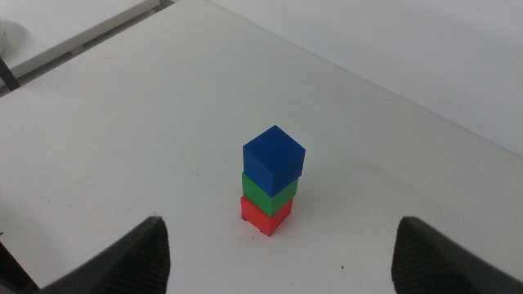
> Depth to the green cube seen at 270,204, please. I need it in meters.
0.435 meters or so.
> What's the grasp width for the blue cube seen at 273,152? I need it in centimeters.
About 6.5 centimeters across.
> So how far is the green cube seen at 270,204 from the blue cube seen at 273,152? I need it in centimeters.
Close to 7.1 centimeters.
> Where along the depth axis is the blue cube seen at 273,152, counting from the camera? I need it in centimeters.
Maybe 40.0 centimeters.
